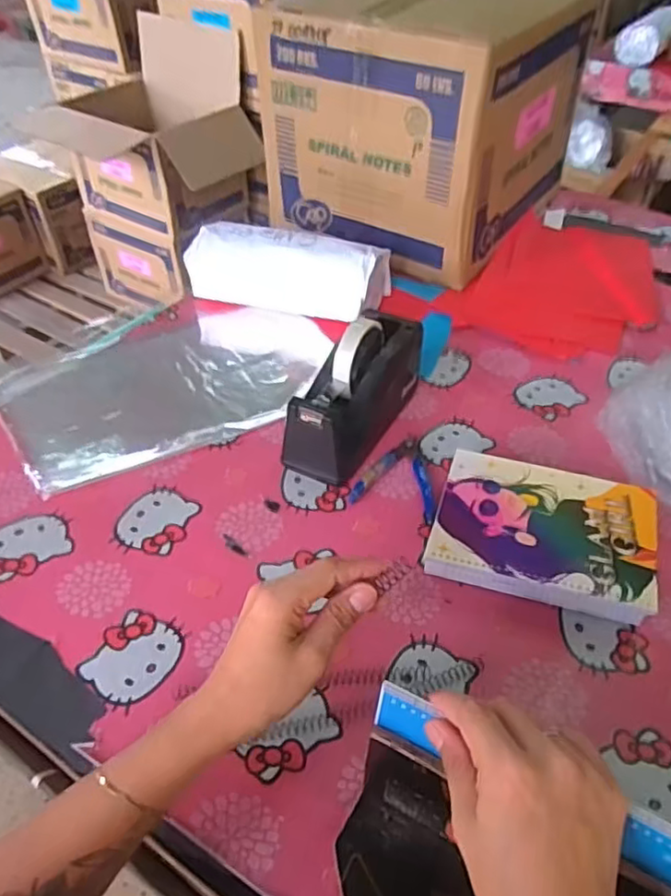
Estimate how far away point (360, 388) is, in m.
0.657
